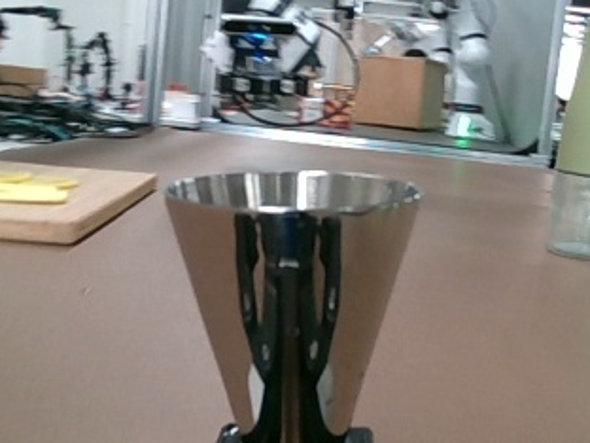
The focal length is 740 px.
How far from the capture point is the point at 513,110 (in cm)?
296.2

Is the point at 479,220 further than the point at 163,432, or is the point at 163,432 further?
the point at 479,220

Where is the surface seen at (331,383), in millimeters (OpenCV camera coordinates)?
(7, 28, 127)

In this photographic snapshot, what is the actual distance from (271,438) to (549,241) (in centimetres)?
67.1

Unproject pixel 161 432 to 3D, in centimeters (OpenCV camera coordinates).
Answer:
(-5.1, 8.2, 29.2)

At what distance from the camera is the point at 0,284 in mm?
463

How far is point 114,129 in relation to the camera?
1.772 meters

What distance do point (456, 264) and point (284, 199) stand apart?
1.679 feet

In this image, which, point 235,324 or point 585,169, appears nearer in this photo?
point 235,324

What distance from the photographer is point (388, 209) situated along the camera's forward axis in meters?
0.120

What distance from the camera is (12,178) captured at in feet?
2.373

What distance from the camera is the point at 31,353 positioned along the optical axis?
0.360 meters

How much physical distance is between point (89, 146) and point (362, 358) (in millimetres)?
1254

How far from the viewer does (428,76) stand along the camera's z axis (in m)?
3.295

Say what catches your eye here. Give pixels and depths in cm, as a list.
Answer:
- jigger (294, 262): 11.5 cm

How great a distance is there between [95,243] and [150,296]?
0.477ft

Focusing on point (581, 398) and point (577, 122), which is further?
point (577, 122)

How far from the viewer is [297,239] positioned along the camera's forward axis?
4.49 inches
